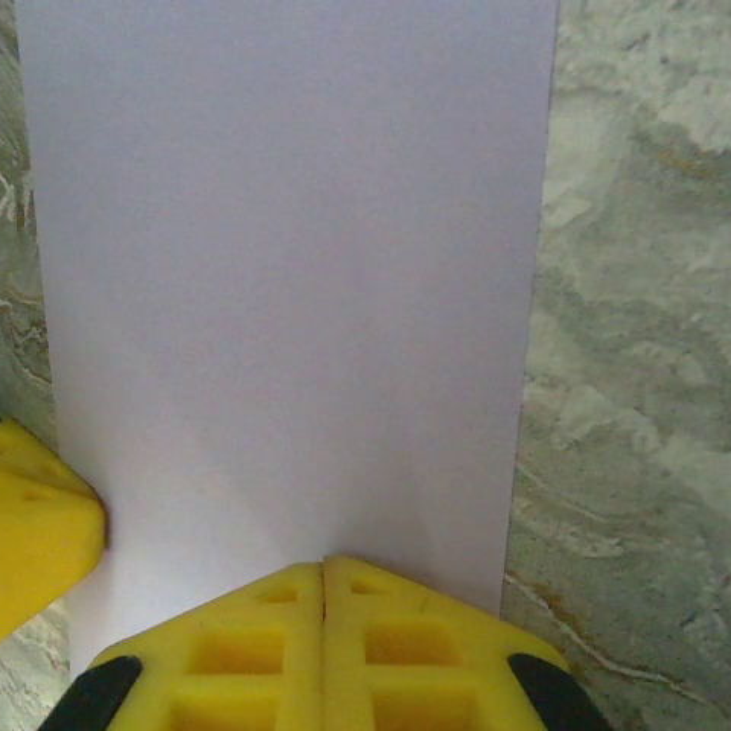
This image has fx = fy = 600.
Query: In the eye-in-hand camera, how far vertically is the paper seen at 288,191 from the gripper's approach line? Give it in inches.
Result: 2.3 inches up.
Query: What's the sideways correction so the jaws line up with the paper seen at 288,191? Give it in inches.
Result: 0.2 inches to the left.
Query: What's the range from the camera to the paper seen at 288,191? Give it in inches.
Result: 3.5 inches.
